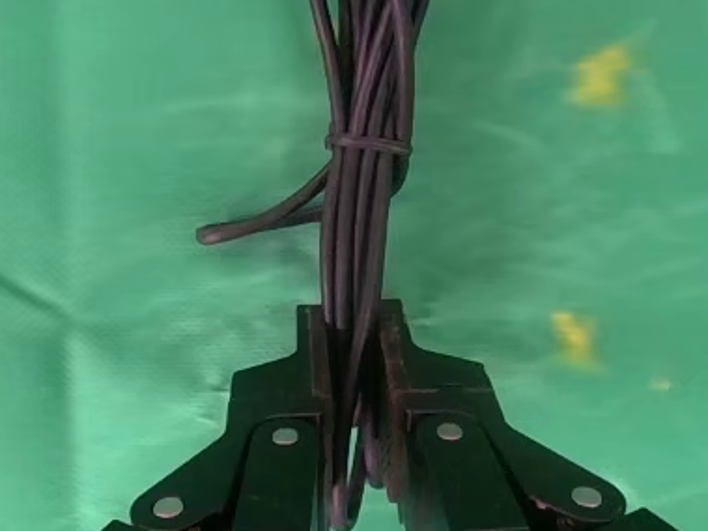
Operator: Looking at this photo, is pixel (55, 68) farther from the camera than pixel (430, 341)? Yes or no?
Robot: no
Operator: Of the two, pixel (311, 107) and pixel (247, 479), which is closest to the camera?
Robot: pixel (247, 479)
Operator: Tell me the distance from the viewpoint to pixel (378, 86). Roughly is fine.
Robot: 14 cm
